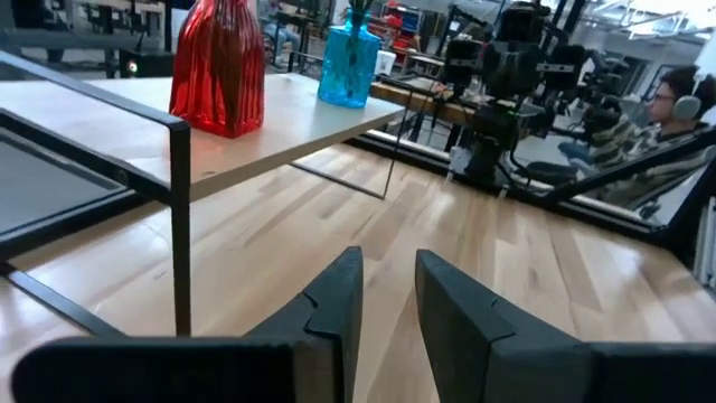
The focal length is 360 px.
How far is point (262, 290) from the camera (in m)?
0.343
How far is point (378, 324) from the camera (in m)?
0.334
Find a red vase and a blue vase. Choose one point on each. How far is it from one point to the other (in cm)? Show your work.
Red vase: at (217, 84), depth ≈ 25.0 cm
Blue vase: at (354, 44), depth ≈ 42.1 cm
Offset across the image ≈ 13.8 cm
Depth offset = 42.1 - 25.0 = 17.1 cm
Total distance = √(offset across the image² + depth offset²) = √(13.8² + 17.1²) = 22.0 cm
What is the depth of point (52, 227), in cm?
34.0
